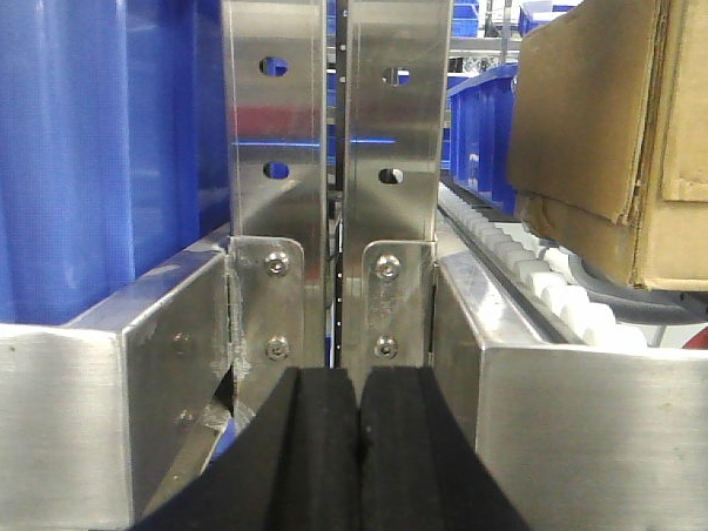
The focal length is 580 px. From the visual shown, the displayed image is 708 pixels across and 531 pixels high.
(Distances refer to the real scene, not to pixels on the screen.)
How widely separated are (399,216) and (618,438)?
14.4cm

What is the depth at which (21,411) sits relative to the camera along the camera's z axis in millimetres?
177

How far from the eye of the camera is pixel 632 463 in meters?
0.179

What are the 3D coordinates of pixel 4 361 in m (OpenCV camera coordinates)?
(-0.104, 0.028, 0.175)

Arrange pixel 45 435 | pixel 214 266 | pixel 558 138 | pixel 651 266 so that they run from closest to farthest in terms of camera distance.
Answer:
pixel 45 435 → pixel 214 266 → pixel 651 266 → pixel 558 138

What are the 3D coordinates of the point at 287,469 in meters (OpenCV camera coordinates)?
(-0.009, 0.028, 0.080)

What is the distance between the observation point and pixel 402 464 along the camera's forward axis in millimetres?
77

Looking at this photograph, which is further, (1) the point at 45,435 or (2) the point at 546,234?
(2) the point at 546,234

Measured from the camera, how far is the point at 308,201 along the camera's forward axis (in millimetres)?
269

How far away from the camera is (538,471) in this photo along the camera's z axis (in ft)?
0.580

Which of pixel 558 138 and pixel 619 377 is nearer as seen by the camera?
pixel 619 377

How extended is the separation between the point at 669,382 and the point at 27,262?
0.223 meters

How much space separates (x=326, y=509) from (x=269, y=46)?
0.225m

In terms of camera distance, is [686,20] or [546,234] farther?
[546,234]

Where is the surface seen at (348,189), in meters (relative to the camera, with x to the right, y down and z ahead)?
(-0.003, -0.038, 0.287)

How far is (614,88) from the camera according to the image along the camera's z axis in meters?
0.355

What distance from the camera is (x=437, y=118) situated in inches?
11.01

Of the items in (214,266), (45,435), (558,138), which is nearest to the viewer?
(45,435)

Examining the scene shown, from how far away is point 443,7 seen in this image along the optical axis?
26.0 centimetres

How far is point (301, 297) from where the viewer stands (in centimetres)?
30.2

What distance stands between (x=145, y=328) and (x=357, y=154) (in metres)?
0.142

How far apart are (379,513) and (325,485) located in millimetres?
11
